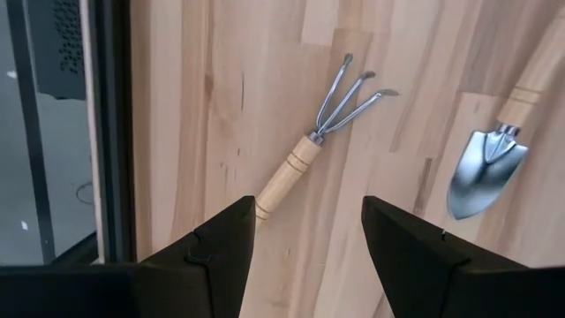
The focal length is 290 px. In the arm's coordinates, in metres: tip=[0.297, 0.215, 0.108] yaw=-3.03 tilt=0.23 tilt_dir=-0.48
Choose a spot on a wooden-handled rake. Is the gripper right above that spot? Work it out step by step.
Wooden-handled rake: pixel (305, 153)
Spot straight below the gripper: (327, 152)
Gap right in the picture ≈ -0.015 m
Gap up in the picture ≈ 0.002 m
Picture right, in the arm's axes = (cos(yaw), sin(yaw)) = (cos(-3.03), sin(-3.03)) = (-0.994, -0.111)
Picture up, in the arm's axes = (-sin(yaw), cos(yaw)) = (0.111, -0.994)
Move = gap right · picture right + gap up · picture up = -0.015 · (-0.994, -0.111) + 0.002 · (0.111, -0.994) = (0.015, 0.000) m
Goal = tip + move = (0.297, 0.215) + (0.015, 0.000) = (0.312, 0.215) m
Length of the move = √(0.015² + 0.000²) = 0.015 m
Lined up (within 0.02 m)? 0.015 < 0.02, so yes
